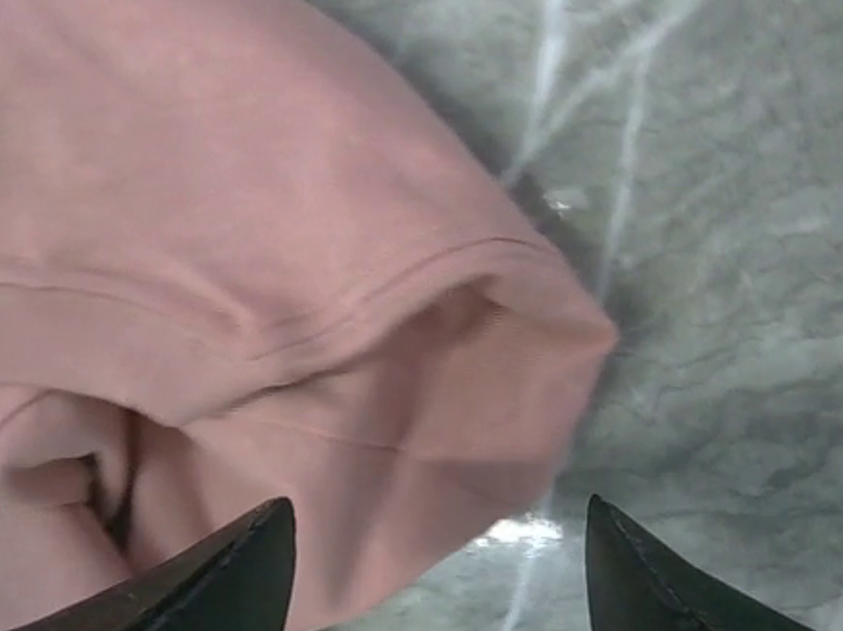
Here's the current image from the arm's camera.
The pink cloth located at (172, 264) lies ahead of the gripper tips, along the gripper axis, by 4 centimetres.
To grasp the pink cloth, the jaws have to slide left.
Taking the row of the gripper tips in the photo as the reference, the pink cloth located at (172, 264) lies above it.
